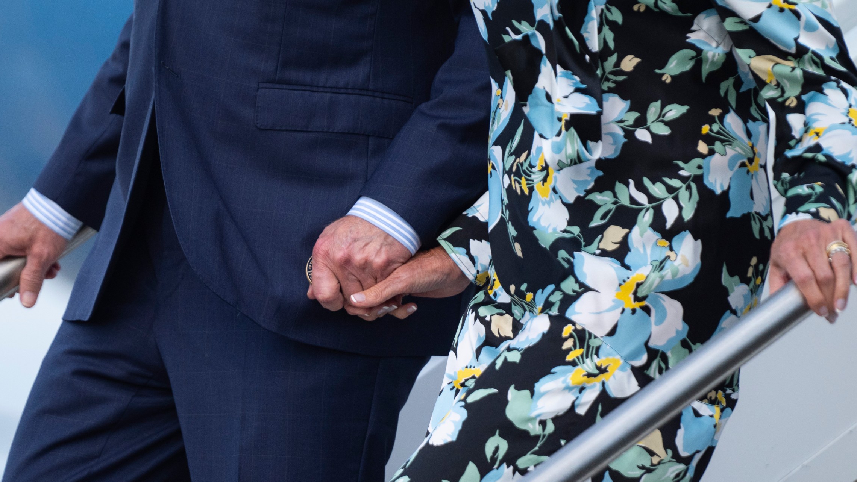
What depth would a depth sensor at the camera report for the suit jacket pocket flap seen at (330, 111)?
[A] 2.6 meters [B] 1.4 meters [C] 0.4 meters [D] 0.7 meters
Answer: B
